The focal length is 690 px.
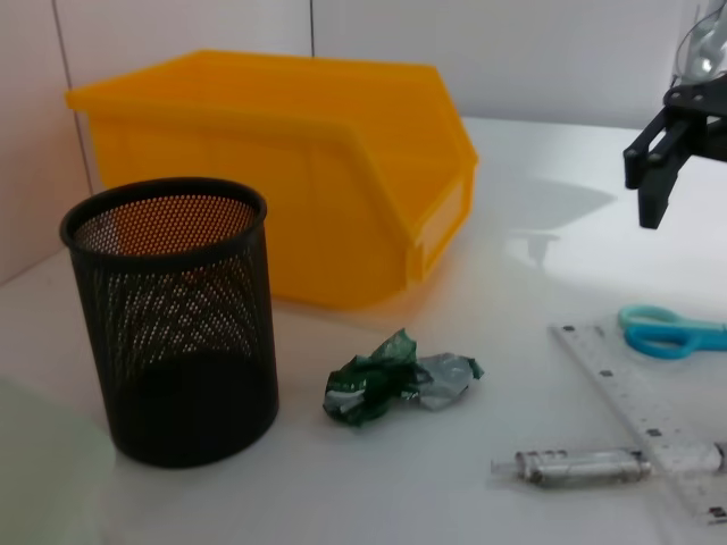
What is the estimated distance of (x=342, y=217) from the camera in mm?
375

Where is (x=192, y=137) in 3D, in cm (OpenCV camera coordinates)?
(-9.1, -7.7, 38.7)

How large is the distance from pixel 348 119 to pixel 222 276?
24.2 centimetres

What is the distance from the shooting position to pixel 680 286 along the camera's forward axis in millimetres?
435

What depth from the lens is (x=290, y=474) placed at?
298 mm

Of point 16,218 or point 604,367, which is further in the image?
point 16,218

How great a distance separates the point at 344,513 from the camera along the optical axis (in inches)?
10.95

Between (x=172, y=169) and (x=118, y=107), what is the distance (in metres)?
0.044

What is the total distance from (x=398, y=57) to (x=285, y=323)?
497 millimetres

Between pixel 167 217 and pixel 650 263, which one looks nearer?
pixel 167 217

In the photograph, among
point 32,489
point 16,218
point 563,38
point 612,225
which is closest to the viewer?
point 32,489

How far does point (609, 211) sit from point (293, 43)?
42.1cm

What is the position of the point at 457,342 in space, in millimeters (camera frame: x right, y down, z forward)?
(56, 37, 385)

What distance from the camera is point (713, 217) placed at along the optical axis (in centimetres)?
52.6

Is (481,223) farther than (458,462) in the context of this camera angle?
Yes

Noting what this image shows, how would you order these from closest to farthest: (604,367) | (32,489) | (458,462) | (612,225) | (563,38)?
1. (32,489)
2. (458,462)
3. (604,367)
4. (612,225)
5. (563,38)

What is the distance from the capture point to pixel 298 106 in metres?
0.492

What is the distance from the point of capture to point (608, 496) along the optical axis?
11.16 inches

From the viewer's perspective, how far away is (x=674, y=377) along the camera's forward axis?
1.149ft

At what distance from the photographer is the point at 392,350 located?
323mm

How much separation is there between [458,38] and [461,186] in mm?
391

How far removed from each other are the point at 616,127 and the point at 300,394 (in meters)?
0.568

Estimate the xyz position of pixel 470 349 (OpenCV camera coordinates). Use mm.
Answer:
(63, 40, 379)
